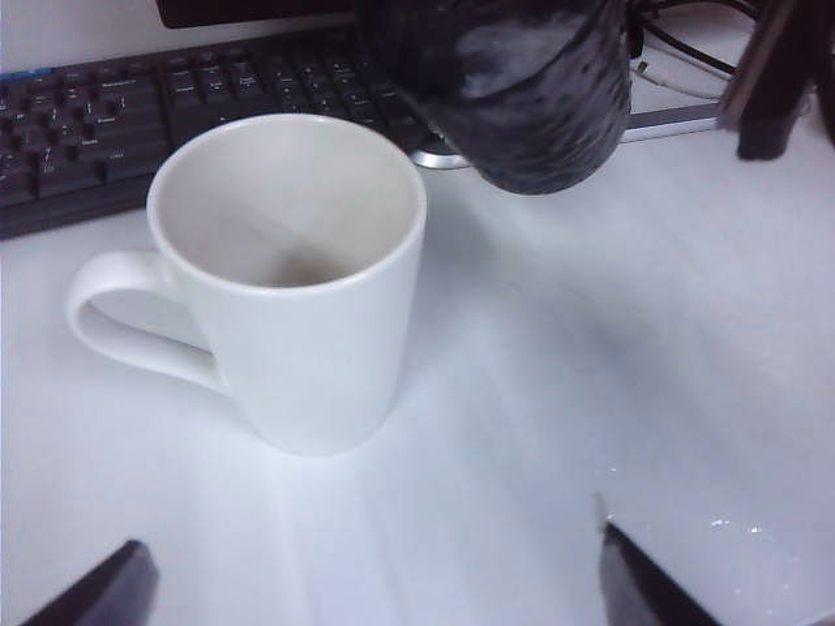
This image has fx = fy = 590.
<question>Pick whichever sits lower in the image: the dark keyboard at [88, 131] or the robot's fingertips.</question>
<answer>The robot's fingertips</answer>
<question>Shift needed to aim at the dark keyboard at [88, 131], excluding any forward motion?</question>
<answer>Left 19.1 cm, then up 0.5 cm</answer>
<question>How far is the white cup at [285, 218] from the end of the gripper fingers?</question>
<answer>~16.7 cm</answer>
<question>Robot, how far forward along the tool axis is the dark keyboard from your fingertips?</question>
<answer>~28.7 cm</answer>
